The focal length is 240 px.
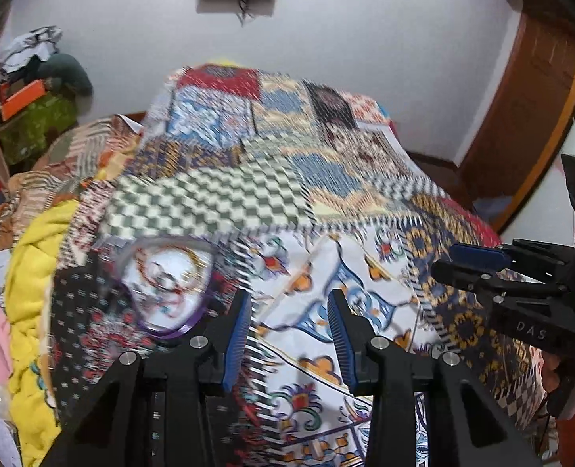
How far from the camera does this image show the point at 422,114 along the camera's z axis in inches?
59.86

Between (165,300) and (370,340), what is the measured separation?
17.1 cm

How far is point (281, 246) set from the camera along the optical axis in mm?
248

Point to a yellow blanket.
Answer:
[32,297]

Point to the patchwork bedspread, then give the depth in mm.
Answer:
(274, 186), 298 mm

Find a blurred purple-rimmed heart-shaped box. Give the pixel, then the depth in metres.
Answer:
(167,285), 0.192 metres

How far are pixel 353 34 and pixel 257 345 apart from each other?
1.59 meters

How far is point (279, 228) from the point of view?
0.843 ft

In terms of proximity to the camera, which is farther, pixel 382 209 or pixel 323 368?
pixel 382 209

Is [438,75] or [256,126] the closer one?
[256,126]

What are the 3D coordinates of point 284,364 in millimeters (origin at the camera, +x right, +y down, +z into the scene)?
(-3, 109, 183)

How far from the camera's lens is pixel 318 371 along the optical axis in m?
0.18

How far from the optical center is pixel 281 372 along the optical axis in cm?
17.8

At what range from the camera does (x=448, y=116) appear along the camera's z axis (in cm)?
153.5

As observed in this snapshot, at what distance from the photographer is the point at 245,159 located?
16.19 inches

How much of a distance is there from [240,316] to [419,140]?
84.15 inches

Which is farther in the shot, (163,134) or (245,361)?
(163,134)

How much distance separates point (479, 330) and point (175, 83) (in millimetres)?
800

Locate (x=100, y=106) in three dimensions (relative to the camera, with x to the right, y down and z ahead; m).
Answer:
(-1.206, -0.814, 1.055)

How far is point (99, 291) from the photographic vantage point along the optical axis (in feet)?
0.60
